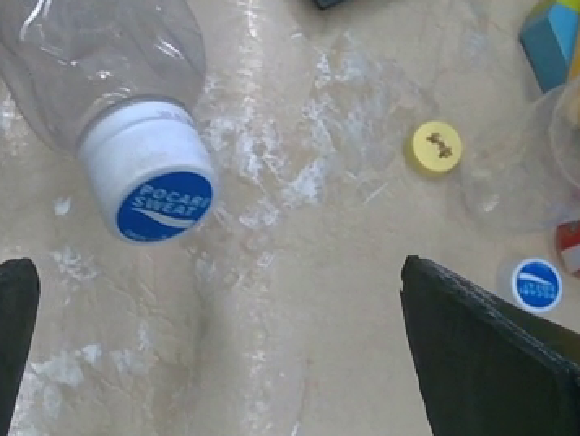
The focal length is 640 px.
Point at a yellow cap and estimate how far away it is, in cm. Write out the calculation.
Pixel: (432, 147)
Endpoints: (419, 172), (450, 126)
Apparent size = √((450 - 419)² + (172 - 126)²) = 55 px
True size ≈ 3.1 cm
Distance from the camera = focal length · true size / apparent size = 640 · 3.1 / 55 = 36.1 cm
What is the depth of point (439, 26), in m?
0.376
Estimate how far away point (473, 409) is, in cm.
10.6
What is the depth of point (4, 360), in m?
0.127
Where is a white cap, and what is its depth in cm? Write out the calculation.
Pixel: (143, 155)
Endpoints: (122, 106), (177, 235)
Apparent size = √((177 - 122)² + (235 - 106)²) = 140 px
True size ≈ 3.4 cm
Distance from the camera = focal length · true size / apparent size = 640 · 3.4 / 140 = 15.5 cm
